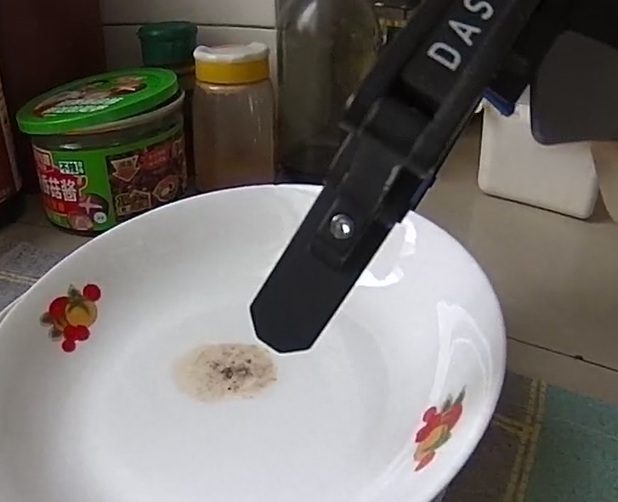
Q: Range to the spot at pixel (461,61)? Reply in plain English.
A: The range from the camera to the spot at pixel (461,61) is 0.112 metres.
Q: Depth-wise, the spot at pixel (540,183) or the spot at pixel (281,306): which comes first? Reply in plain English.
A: Weighing the spot at pixel (540,183) against the spot at pixel (281,306) for camera distance, the nearer is the spot at pixel (281,306).
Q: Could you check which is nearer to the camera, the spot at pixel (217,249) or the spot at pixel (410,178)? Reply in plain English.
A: Measured from the camera, the closer of the spot at pixel (217,249) and the spot at pixel (410,178) is the spot at pixel (410,178).
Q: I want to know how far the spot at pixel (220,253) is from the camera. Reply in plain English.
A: The spot at pixel (220,253) appears at a camera distance of 0.252 metres.
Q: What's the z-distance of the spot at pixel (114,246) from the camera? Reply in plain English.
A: The spot at pixel (114,246) appears at a camera distance of 0.240 metres.
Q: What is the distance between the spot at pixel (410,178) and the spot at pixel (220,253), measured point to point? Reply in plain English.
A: Between the spot at pixel (410,178) and the spot at pixel (220,253), the distance is 0.143 metres.
